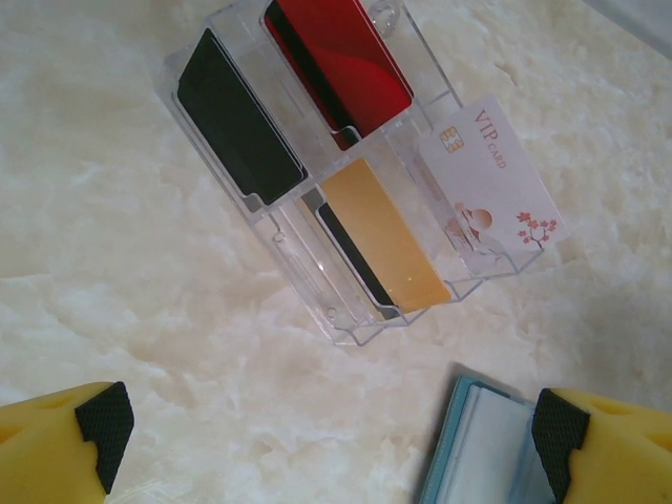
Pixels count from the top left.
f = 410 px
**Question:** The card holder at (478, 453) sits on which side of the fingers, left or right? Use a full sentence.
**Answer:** Aligning the TCP with the card holder at (478, 453) requires a shift to the right.

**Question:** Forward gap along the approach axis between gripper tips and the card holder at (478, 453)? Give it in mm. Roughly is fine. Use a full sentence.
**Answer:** The remaining forward travel before the fingers are even with the card holder at (478, 453) is 136mm.

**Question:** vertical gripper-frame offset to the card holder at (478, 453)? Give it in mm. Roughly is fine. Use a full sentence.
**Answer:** The end-effector-frame vertical offset from the gripper line to the card holder at (478, 453) comes out to 188mm down.

